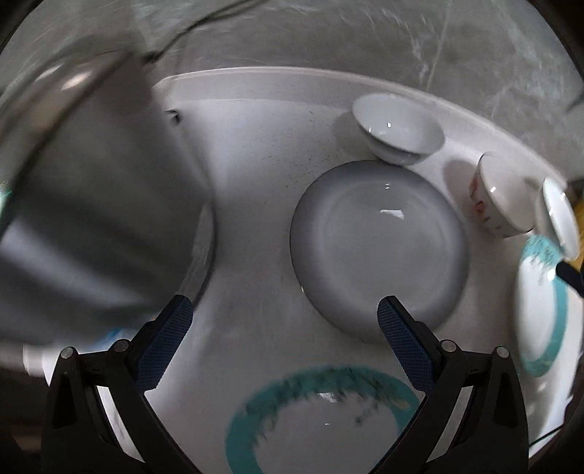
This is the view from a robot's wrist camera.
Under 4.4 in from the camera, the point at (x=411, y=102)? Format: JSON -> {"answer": false}
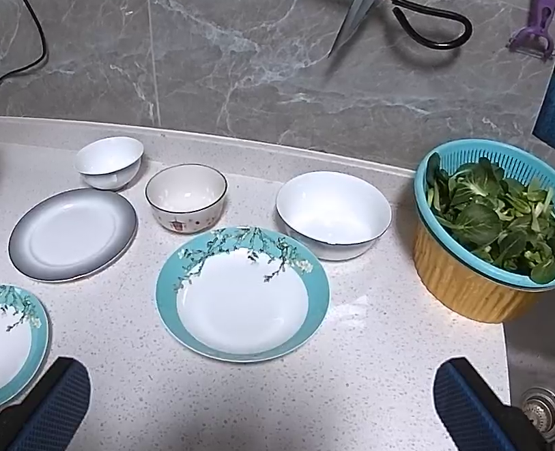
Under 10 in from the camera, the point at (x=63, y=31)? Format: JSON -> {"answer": false}
